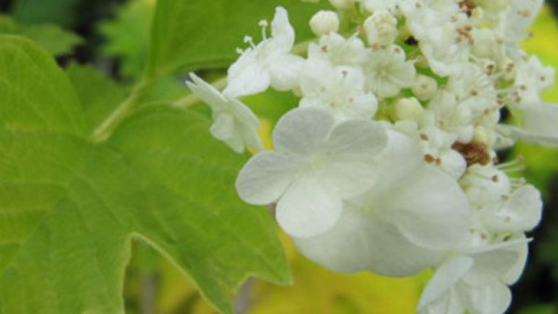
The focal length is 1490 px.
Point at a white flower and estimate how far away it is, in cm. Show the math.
Location: (395, 217)
Opposite edges: (321, 264), (453, 179)
Size in pixels = √((453 - 321)² + (264 - 179)²) = 157 px
Physical size ≈ 2.0 cm
Distance = focal length · physical size / size in pixels = 1490 · 2.0 / 157 = 19.0 cm
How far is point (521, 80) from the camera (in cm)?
21.5
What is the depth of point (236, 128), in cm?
19.8
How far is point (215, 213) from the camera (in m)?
0.207
